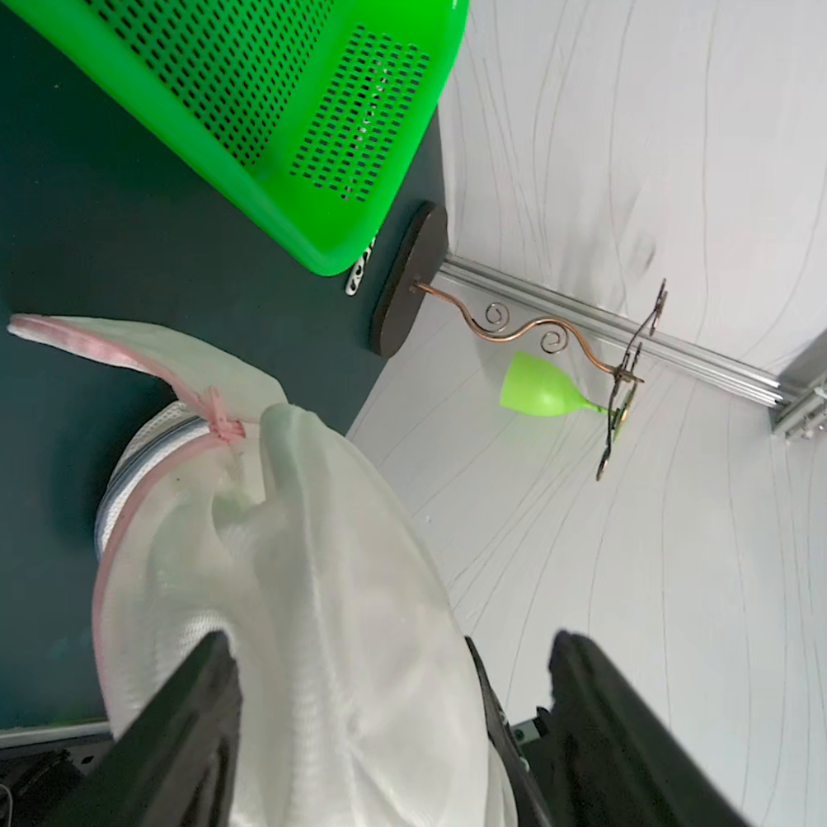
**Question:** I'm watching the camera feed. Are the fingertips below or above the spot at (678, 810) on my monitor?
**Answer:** Above

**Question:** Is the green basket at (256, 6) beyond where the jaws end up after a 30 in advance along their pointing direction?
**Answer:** No

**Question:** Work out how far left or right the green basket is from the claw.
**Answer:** Left 3.7 in

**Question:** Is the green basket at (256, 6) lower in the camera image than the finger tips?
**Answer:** No

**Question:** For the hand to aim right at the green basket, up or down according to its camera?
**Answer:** Up

